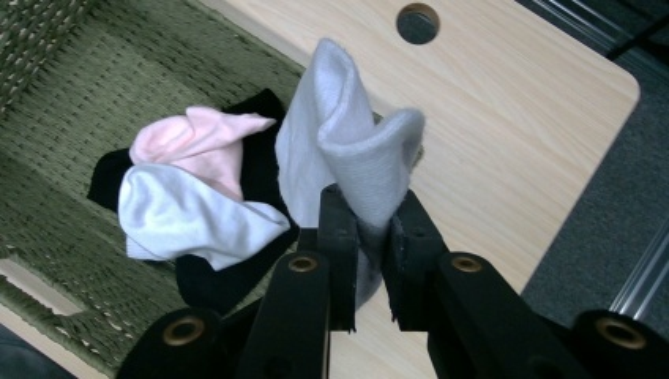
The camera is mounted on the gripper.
**Question:** Compare the depth of the point at (505,89) and the cloth seen at (347,150). Which is farther? Format: JSON
**Answer:** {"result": "point at (505,89)"}

**Question:** What's the depth to the point at (545,329) in inches? Format: JSON
**Answer:** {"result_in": 2.1}

**Question:** Straight-line distance, the point at (592,207) to the cloth seen at (347,150) in inches? Format: JSON
**Answer:** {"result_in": 47.2}

**Question:** Which sits closer to the camera, the point at (565,54) or the point at (592,207), in this frame? Format: JSON
**Answer:** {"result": "point at (565,54)"}

